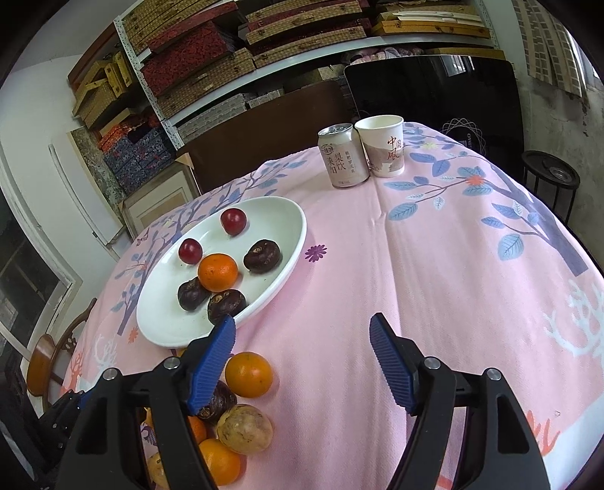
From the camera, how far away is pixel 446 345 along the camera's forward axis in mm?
135

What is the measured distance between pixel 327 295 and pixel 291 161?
385mm

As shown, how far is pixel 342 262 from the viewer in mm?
237

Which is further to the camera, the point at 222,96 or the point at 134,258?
the point at 222,96

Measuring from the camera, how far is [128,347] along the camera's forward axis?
0.261m

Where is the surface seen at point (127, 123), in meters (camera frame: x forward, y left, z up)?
(1.023, 1.178, 0.897)

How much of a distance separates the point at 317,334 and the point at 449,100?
1155 mm

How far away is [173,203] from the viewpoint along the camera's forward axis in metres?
1.136

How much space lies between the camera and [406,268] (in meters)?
0.199

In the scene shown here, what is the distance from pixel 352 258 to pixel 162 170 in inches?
50.54

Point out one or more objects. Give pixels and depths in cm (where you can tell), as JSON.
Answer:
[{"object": "plate", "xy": [287, 241], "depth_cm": 27.7}, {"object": "paper cup", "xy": [381, 145], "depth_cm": 28.4}, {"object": "wooden chair", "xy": [49, 358]}, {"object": "drink can", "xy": [342, 155], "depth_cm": 30.7}]

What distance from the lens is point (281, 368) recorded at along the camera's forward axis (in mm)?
177

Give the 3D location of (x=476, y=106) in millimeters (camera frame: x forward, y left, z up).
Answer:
(707, -838, 734)

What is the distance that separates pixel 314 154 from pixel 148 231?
0.518 m

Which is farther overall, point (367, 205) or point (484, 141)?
point (484, 141)

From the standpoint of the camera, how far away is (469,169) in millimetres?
243

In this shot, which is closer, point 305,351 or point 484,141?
point 305,351

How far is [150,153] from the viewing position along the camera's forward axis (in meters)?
1.089
